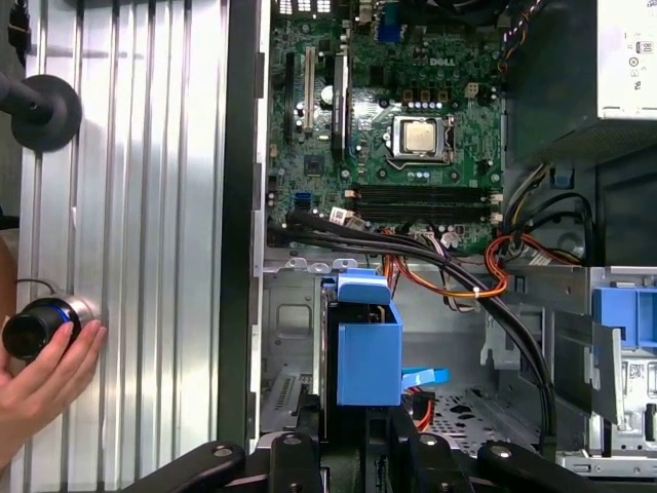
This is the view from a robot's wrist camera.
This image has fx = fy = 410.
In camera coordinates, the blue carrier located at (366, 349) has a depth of 12.4 centimetres.
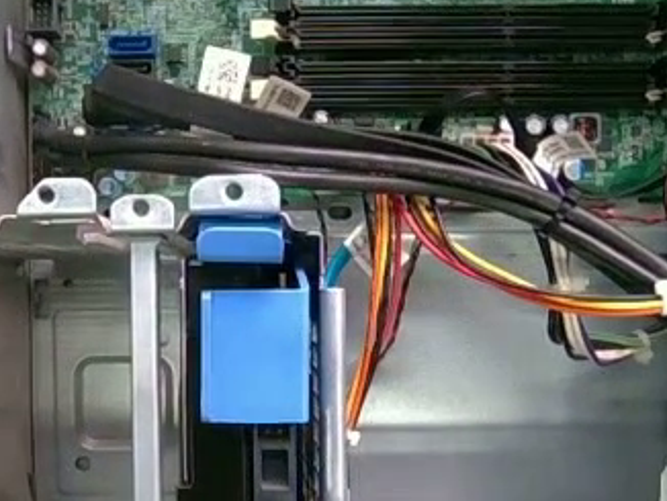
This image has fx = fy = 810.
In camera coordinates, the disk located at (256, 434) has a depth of 15.8 centimetres.
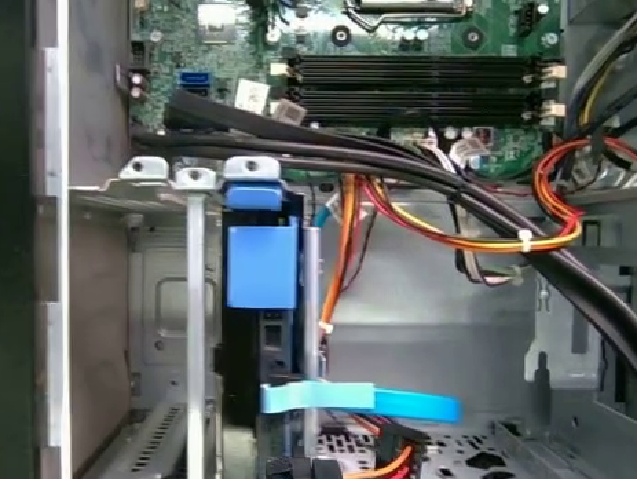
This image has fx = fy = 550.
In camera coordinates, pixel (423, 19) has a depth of 32.2 centimetres.
